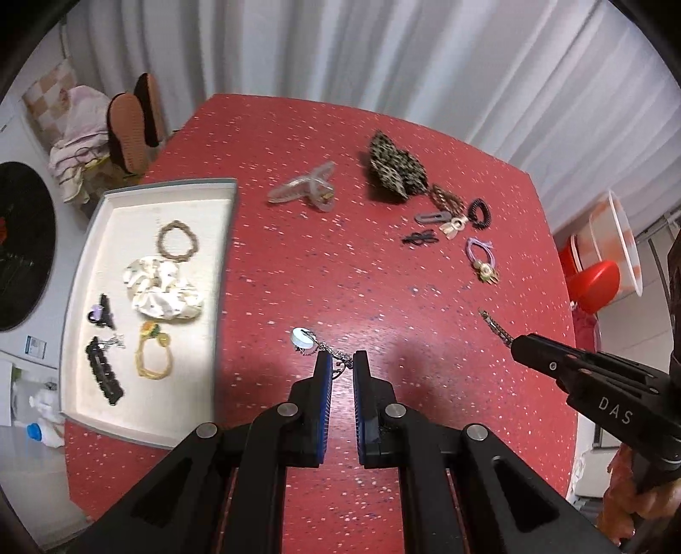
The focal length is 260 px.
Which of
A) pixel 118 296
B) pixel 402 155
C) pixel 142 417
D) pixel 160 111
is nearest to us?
pixel 142 417

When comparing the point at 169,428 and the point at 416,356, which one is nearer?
the point at 169,428

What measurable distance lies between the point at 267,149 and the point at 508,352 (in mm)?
449

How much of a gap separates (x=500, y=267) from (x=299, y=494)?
390 millimetres

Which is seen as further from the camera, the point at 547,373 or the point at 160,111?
the point at 160,111

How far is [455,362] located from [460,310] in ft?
0.211

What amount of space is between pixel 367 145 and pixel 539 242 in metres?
0.371

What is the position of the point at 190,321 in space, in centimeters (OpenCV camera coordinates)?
(-15.5, 3.0, 23.2)

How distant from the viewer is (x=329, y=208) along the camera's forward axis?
31.6cm

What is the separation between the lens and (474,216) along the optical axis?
356 millimetres

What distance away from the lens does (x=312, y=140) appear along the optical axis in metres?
0.366

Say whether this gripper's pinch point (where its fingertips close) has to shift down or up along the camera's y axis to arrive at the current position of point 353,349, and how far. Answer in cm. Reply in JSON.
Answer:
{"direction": "down", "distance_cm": 2.3}

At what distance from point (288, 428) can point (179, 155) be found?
1.392 ft

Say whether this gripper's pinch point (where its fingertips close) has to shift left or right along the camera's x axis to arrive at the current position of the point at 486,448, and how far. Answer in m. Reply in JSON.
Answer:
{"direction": "right", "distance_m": 0.040}

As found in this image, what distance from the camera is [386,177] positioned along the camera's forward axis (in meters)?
0.310

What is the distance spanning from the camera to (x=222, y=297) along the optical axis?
245 millimetres

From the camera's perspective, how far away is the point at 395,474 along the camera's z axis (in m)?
0.218

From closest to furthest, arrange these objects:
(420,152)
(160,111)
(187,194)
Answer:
(187,194)
(420,152)
(160,111)

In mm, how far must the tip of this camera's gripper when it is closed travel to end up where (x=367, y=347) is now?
137

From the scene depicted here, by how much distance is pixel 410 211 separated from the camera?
1.128 feet

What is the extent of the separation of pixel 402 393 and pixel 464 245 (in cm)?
22.4

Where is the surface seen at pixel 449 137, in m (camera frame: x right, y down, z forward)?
(0.224, -0.326, 0.456)

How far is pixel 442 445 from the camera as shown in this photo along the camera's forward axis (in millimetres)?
65

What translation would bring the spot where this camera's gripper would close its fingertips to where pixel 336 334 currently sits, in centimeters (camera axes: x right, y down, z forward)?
(-0.6, 0.8, 13.2)

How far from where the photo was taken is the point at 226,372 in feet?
0.744

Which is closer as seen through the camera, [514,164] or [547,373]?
[547,373]

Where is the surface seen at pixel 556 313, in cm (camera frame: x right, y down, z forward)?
(37.1, 3.7, 34.5)
